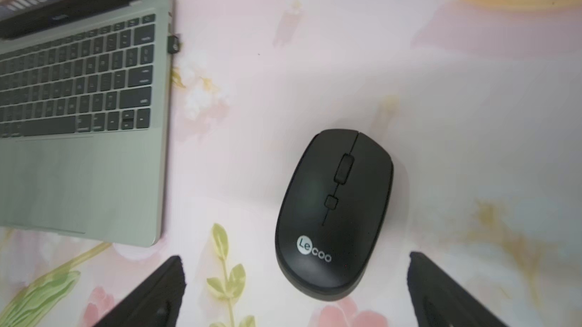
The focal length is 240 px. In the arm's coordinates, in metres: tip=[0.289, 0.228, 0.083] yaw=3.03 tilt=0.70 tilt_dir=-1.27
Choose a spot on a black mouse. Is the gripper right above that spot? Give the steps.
Black mouse: at (333, 215)
Spot straight below the gripper: (317, 243)
Offset right in the picture ~ 0.008 m
Offset up in the picture ~ 0.014 m
Picture right, in the arm's axes = (cos(yaw), sin(yaw)) = (cos(3.03), sin(3.03)) = (-0.994, 0.111)
Picture up, in the arm's axes = (-sin(yaw), cos(yaw)) = (-0.111, -0.994)
Move = offset right * picture right + offset up * picture up = 0.008 * (-0.994, 0.111) + 0.014 * (-0.111, -0.994) = (-0.010, -0.013) m
Target = tip + move = (0.289, 0.228) + (-0.010, -0.013) = (0.279, 0.215) m
Length of the move = sqrt((-0.010)**2 + (-0.013)**2) = 0.016 m
Lined up (within 0.02 m)? 0.016 < 0.02, so yes
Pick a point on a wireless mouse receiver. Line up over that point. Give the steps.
Wireless mouse receiver: at (174, 44)
Spot straight below the gripper: (317, 243)
Offset right in the picture ~ -0.134 m
Offset up in the picture ~ 0.141 m
Picture right, in the arm's axes = (cos(yaw), sin(yaw)) = (cos(3.03), sin(3.03)) = (-0.994, 0.111)
Picture up, in the arm's axes = (-sin(yaw), cos(yaw)) = (-0.111, -0.994)
Move = offset right * picture right + offset up * picture up = -0.134 * (-0.994, 0.111) + 0.141 * (-0.111, -0.994) = (0.118, -0.155) m
Target = tip + move = (0.289, 0.228) + (0.118, -0.155) = (0.407, 0.073) m
Length of the move = sqrt(0.118**2 + (-0.155)**2) = 0.195 m
Lined up already (within 0.02 m)? 0.195 >= 0.02, so no
